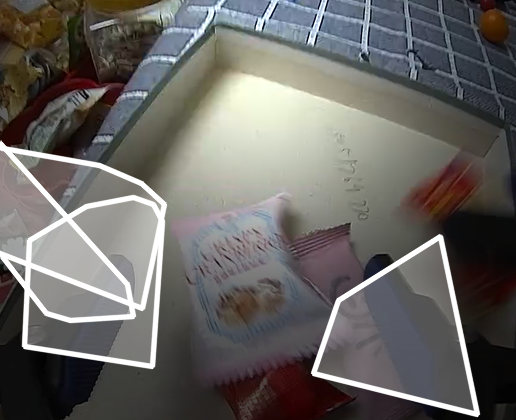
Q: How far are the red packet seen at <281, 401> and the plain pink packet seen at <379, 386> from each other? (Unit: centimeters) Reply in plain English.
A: It comes to 4.6 cm.
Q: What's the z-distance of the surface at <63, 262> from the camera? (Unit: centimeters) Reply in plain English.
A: Maybe 14.2 cm.
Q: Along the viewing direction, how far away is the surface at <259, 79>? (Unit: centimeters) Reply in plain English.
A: 23.4 cm or so.
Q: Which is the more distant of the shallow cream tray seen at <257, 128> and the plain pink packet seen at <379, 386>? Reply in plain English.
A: It's the shallow cream tray.
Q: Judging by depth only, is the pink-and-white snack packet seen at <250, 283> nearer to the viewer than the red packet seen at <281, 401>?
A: No.
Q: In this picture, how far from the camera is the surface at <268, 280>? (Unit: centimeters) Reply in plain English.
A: About 13.8 cm.
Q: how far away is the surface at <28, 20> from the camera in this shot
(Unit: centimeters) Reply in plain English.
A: 37.4 cm, roughly.
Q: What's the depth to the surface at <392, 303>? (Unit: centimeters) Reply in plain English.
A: 9.3 cm or so.
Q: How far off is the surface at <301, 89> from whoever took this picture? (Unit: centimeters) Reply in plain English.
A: Roughly 23.2 cm.
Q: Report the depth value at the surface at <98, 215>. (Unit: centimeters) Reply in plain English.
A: Around 15.7 cm.
